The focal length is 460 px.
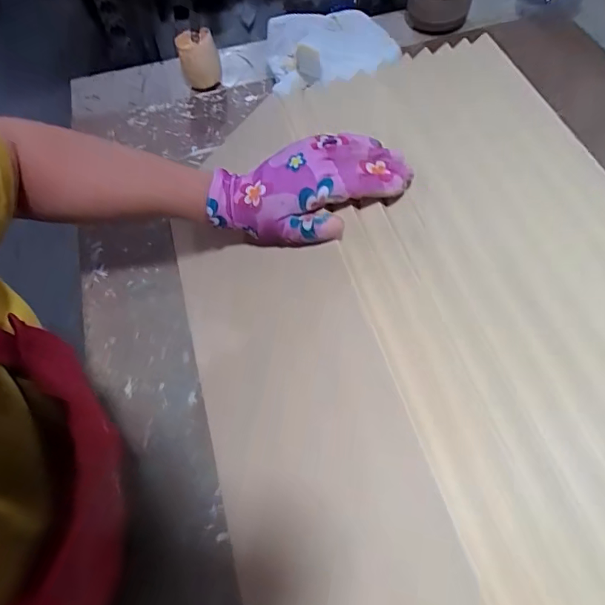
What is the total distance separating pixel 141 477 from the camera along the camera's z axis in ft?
1.42

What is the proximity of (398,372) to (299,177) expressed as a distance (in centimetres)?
19.2

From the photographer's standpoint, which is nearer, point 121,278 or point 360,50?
point 121,278

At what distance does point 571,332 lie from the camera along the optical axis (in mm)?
355

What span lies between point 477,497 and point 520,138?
34.6 cm

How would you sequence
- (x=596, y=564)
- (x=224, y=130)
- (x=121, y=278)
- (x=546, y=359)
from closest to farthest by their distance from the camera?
(x=596, y=564), (x=546, y=359), (x=121, y=278), (x=224, y=130)

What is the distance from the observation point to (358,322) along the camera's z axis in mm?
377

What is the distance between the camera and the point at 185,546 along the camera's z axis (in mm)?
406

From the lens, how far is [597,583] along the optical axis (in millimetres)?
274

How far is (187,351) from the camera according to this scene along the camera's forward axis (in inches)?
19.65

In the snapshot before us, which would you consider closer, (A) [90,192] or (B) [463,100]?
(A) [90,192]

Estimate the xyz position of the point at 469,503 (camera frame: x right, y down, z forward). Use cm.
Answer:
(11.1, 13.3, 30.2)

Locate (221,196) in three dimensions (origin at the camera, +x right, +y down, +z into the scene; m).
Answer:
(-0.078, -0.102, 0.436)

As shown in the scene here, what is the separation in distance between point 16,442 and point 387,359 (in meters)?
0.24

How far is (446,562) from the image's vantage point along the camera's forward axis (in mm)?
293

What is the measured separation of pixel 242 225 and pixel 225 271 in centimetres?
7.7

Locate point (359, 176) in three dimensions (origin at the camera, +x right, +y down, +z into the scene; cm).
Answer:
(5.0, -11.2, 40.2)

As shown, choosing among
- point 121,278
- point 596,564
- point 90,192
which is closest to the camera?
point 596,564

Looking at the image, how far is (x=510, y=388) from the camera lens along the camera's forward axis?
1.103ft

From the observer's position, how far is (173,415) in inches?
18.16

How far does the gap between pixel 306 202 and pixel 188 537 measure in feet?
1.04

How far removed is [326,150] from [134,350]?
11.76 inches

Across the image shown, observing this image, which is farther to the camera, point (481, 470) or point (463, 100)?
point (463, 100)
